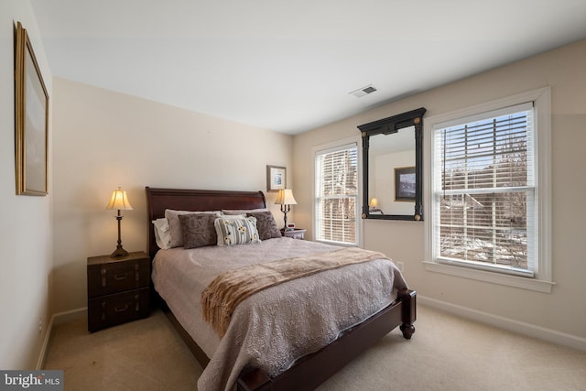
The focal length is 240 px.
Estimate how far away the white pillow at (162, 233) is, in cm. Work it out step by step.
Endpoints: (159, 218), (165, 249)
Actual size ≈ 37.6 cm
Size in pixels = √((165 - 159)² + (249 - 218)²) = 32 px
Distance from the camera = focal length · actual size / size in pixels = 240 · 37.6 / 32 = 282.0 cm
